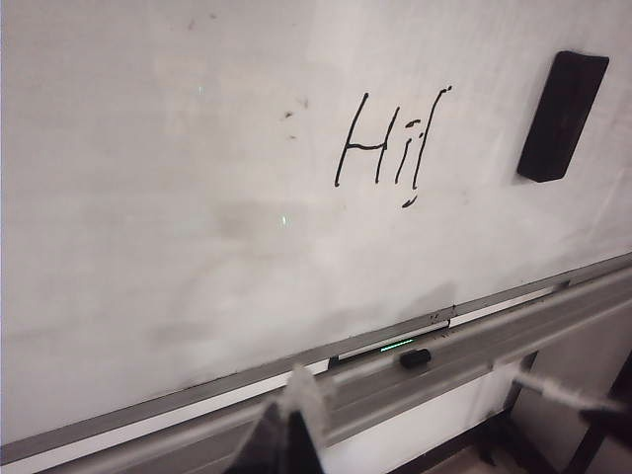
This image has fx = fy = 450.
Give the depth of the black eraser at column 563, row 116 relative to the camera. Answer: about 44.4 cm
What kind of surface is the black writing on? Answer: A whiteboard
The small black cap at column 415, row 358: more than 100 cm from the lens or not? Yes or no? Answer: no
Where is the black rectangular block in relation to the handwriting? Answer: It is on the board to the right of the handwriting.
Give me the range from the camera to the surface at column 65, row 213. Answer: about 25.4 cm
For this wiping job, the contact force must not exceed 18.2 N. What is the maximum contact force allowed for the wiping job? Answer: 18.2 N
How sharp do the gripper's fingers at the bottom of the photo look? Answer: Blurry and out of focus
